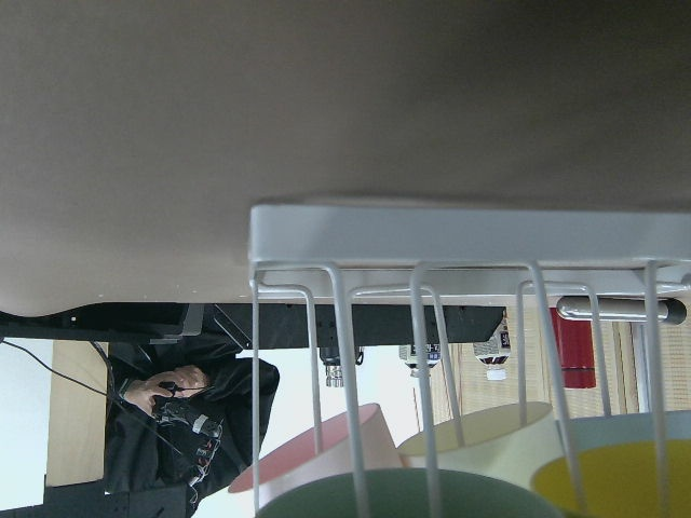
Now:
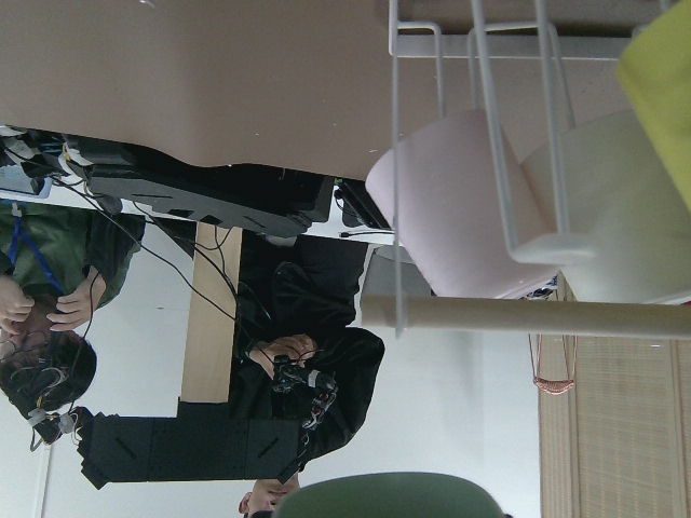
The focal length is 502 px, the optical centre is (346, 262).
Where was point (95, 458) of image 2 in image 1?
out of view
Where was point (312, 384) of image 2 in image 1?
[198, 430]
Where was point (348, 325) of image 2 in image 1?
[238, 355]
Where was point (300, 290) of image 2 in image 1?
hidden
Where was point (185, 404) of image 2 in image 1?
[52, 489]
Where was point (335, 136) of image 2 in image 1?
[198, 294]
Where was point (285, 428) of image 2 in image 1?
[170, 496]
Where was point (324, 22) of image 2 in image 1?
[163, 267]
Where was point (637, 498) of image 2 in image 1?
hidden
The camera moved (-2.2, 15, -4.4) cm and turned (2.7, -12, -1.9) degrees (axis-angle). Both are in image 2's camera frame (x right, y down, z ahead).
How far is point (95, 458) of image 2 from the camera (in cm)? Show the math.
Same point in image 1: out of view, so can't triangulate
Depth by eye ≈ 93.4 cm
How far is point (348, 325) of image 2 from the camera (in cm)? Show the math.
Same point in image 1: (238, 355)
Lens distortion: small
Corrected for the turn = (238, 355) rotated by (-2.7, 12, 1.9) degrees = (341, 375)
Parallax in y = 375 - 325 = 50 px
Pixels from centre = 375 - 262 = 113 px
Depth = (focal length · move down - pixels from centre · move ahead) / parallax = (502 · 15 - 113 · (-4.4)) / 50 = (7530 - (-497.2)) / 50 = 8027.2 / 50 = 160.5 cm
